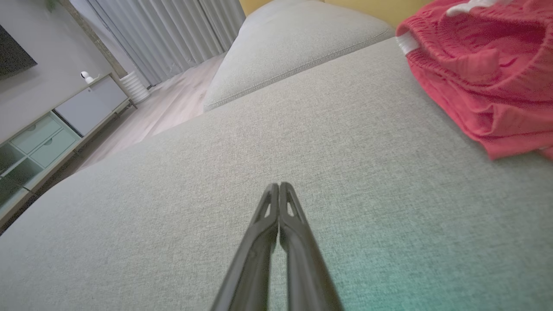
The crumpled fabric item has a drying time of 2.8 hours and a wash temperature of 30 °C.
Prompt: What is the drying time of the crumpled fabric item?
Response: 2.8 hours

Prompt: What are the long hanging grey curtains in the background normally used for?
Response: They are used to cover a window to block light and give privacy.

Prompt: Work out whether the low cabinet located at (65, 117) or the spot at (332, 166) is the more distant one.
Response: The low cabinet located at (65, 117).

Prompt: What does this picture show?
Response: A gripper's fingers point across a light grey upholstered surface with a crumpled reddish-pink cloth item on it, in a room with curtains and a low cabinet.

